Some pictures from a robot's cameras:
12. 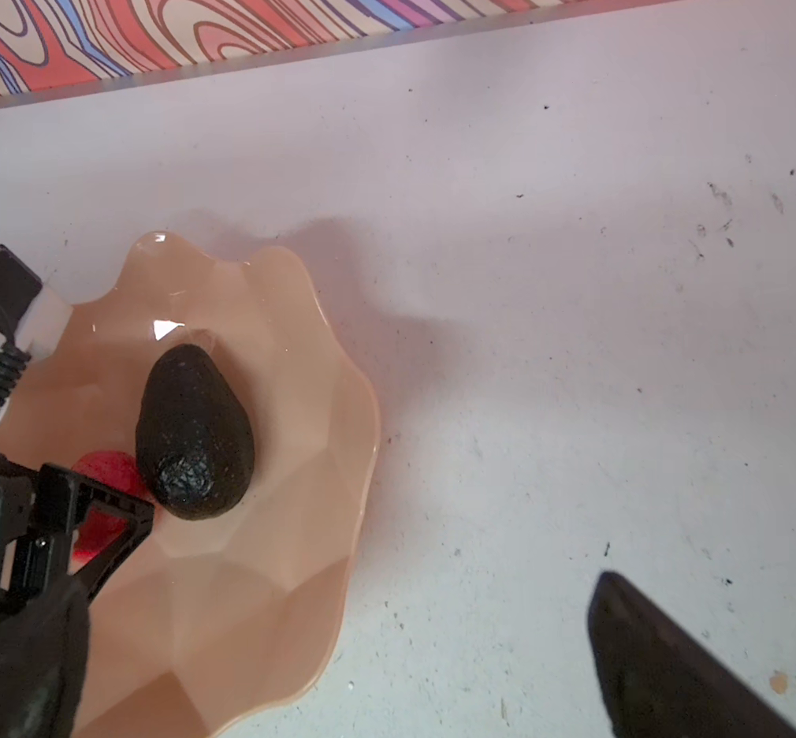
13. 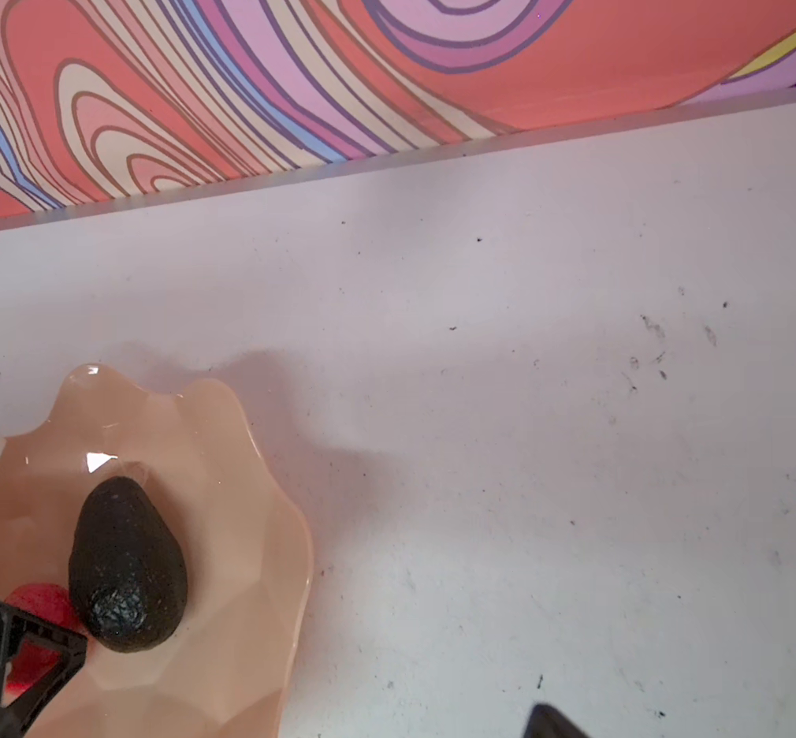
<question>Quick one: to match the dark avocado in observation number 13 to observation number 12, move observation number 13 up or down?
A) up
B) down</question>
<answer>A</answer>
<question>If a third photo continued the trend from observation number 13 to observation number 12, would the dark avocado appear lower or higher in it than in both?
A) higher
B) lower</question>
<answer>A</answer>
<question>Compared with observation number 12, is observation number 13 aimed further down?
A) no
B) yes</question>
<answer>A</answer>
